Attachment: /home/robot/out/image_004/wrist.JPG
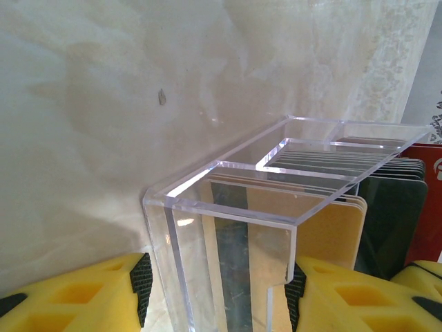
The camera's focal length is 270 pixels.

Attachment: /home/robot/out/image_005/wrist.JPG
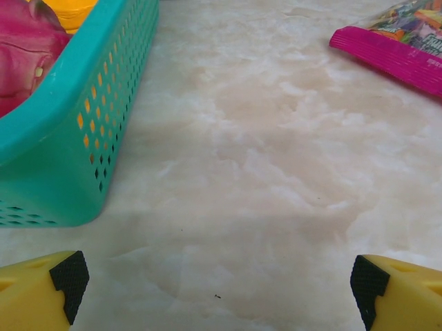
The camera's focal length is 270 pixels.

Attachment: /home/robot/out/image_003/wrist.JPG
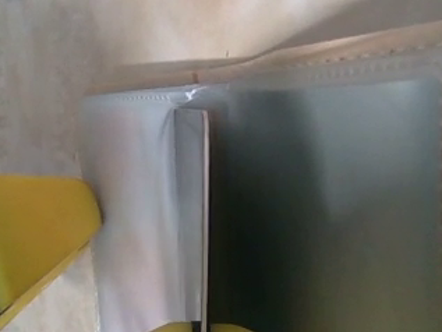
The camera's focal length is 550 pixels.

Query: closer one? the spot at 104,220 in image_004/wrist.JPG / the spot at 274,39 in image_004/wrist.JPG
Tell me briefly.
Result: The spot at 104,220 in image_004/wrist.JPG.
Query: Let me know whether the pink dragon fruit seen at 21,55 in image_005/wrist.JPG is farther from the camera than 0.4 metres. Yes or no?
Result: No
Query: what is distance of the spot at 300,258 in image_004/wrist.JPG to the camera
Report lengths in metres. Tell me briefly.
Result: Roughly 0.085 metres from the viewpoint.
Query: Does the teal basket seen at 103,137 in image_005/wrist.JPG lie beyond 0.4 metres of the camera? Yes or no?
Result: No
